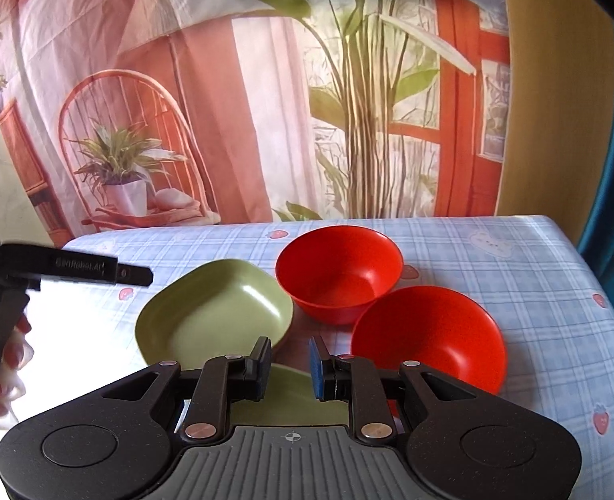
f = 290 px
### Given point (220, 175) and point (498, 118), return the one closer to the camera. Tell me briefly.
Point (498, 118) is closer.

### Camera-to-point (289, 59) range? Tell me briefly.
The camera is 36 cm from point (289, 59).

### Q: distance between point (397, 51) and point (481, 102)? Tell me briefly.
I'd say 14 cm.

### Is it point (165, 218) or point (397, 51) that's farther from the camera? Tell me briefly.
Point (165, 218) lies farther out.

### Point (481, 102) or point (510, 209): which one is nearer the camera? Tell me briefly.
Point (481, 102) sits closer.

